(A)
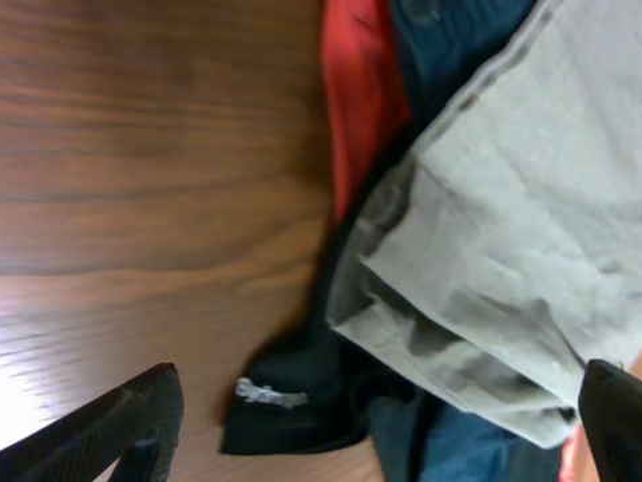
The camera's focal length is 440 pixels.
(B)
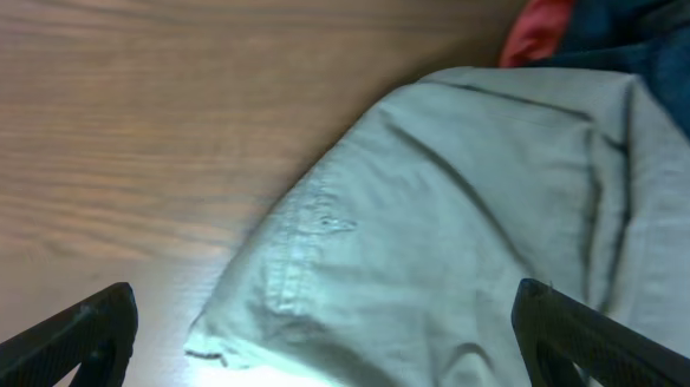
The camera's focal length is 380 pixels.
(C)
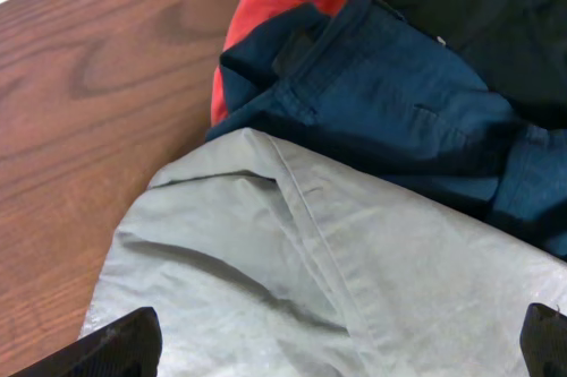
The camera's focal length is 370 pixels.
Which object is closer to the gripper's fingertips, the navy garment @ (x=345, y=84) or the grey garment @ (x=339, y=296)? grey garment
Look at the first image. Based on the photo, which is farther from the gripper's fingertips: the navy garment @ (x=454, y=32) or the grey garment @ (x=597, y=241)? grey garment
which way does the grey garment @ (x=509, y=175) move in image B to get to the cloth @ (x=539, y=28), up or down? up
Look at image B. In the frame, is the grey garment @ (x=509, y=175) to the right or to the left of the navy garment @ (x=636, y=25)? left
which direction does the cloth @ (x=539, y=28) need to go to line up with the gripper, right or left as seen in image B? left
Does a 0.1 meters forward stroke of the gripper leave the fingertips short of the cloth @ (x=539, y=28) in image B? Yes
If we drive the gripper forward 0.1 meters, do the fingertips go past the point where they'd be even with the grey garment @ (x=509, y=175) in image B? No
